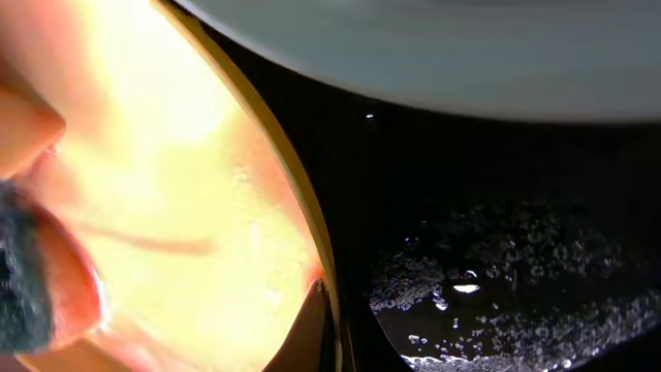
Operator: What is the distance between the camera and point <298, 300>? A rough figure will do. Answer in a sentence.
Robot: I'd say 0.10 metres.
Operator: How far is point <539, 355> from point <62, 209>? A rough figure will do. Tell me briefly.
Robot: roughly 0.17 metres
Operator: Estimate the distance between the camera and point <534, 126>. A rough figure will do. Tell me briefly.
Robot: Depth: 0.07 metres.
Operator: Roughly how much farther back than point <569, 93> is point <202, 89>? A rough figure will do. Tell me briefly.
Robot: Roughly 0.02 metres.
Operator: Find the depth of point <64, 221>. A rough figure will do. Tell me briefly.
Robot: About 0.13 metres.
